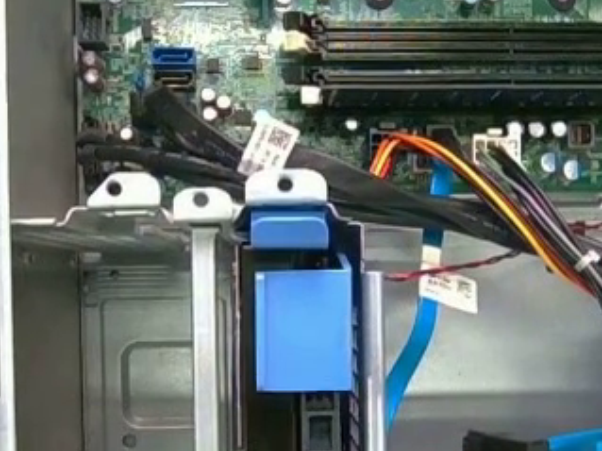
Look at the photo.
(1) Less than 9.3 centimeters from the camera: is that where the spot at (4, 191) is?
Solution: no
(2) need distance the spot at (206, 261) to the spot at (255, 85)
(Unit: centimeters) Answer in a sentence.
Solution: Measured point to point, the spot at (206, 261) and the spot at (255, 85) are 15.7 centimeters apart.
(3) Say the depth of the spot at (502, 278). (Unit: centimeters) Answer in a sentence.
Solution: The z-distance from the camera to the spot at (502, 278) is 32.5 centimeters.
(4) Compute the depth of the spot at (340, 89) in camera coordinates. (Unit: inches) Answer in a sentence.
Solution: The depth of the spot at (340, 89) is 11.0 inches.
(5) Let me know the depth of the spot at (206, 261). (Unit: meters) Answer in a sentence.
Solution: The spot at (206, 261) sits 0.163 meters from the camera.
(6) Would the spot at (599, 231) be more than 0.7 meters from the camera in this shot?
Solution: no
